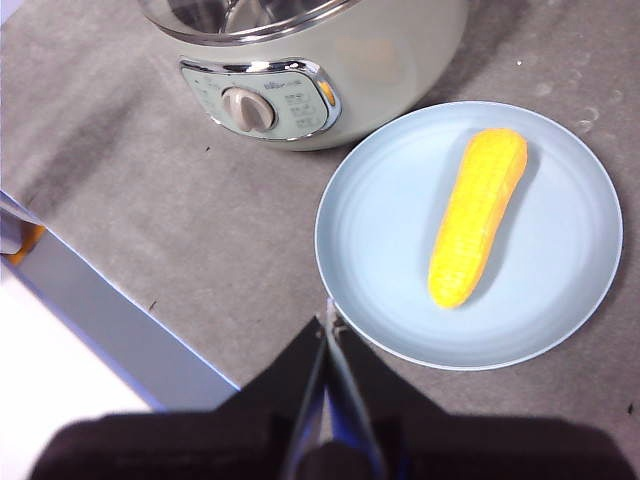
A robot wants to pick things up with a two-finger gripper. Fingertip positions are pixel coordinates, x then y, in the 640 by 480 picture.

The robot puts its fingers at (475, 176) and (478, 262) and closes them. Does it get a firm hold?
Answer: No

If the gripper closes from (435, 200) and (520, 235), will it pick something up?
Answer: Yes

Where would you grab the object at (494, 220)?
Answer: [[434, 215], [514, 238]]

